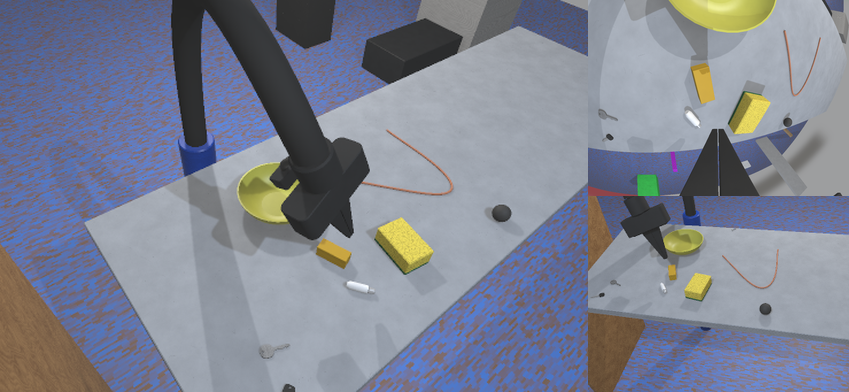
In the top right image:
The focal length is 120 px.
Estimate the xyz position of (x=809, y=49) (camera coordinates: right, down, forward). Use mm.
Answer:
(307, -163, 282)

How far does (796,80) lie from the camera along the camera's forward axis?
33.2 cm

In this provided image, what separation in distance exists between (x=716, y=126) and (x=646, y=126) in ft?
0.568

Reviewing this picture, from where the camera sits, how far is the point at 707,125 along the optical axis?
0.921ft

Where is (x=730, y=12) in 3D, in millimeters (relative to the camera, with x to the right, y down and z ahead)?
(20, -141, 156)

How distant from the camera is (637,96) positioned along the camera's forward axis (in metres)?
0.181

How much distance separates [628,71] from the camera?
15.2 cm

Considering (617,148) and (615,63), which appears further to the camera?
(617,148)

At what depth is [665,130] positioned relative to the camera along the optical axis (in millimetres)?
244

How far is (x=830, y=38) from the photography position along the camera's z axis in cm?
30.5

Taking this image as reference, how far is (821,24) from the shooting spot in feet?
0.804

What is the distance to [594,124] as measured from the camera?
0.519ft

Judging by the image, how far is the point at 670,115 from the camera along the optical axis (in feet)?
0.751

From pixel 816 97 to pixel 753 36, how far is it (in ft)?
1.915

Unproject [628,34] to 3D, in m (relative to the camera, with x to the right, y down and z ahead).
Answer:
(-0.141, -0.099, 0.123)

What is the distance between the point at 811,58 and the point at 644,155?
7.230 feet

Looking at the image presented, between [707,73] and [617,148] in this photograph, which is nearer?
[707,73]

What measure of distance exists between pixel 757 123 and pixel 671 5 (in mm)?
314

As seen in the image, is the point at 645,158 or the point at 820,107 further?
the point at 645,158

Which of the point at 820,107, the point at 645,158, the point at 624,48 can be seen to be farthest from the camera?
the point at 645,158

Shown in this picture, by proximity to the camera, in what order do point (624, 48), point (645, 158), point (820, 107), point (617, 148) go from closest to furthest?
point (624, 48) < point (617, 148) < point (820, 107) < point (645, 158)

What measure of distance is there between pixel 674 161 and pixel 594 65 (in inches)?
63.68

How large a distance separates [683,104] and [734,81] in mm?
117
